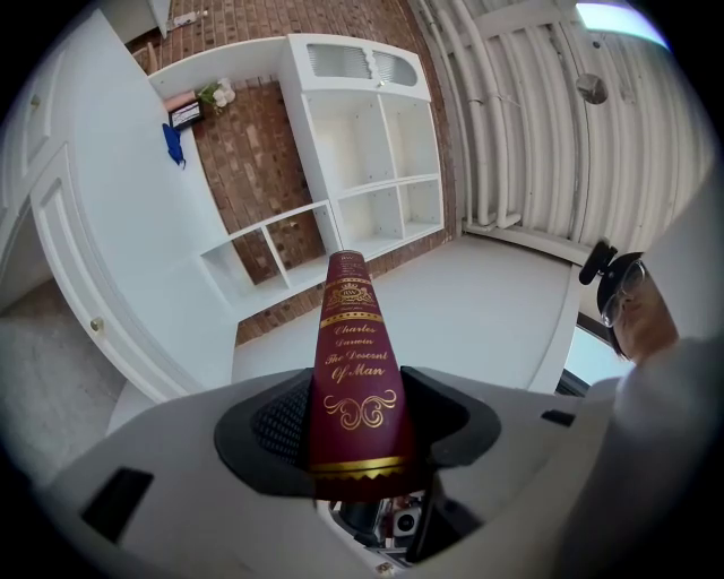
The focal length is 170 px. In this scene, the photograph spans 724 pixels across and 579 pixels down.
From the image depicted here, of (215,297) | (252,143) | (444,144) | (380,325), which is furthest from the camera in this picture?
(444,144)

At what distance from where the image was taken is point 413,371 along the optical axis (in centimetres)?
8.1

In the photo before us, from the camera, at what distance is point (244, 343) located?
92.8cm

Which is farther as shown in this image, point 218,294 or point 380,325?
point 218,294

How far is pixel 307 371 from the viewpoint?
0.278ft

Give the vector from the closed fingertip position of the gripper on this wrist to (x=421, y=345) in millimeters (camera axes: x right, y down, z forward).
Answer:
(258, 215, 610)

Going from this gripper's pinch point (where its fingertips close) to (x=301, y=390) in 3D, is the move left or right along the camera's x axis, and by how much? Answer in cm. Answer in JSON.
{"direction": "left", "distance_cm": 3.7}

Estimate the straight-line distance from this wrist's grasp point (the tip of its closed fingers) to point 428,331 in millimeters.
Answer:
748

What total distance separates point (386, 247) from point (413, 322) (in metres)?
0.405

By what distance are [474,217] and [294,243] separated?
150.3 cm

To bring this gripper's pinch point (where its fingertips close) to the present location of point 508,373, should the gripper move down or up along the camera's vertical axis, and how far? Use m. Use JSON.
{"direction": "down", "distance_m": 0.288}

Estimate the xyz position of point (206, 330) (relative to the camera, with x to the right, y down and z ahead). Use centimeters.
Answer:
(-42.2, 12.2, 35.9)

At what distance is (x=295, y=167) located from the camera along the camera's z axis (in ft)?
2.377

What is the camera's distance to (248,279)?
0.745 metres

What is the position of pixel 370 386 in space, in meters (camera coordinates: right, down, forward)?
(0.004, 0.046, 0.071)

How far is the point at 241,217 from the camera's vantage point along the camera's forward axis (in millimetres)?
693

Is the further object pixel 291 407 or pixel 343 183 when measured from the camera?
pixel 343 183

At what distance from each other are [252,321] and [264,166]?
85.0 centimetres

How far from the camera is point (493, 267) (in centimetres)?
106.3

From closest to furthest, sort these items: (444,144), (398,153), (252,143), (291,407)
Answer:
(291,407)
(252,143)
(398,153)
(444,144)

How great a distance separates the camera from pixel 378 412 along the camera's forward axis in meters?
0.064

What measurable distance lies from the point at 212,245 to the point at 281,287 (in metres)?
0.309

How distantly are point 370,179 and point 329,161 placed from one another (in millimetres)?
229

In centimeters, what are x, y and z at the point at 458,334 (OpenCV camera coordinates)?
(45.0, 22.6, 71.7)

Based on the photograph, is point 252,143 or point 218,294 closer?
point 218,294

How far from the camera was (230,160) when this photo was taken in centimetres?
55.9

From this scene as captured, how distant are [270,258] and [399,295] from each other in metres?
0.777
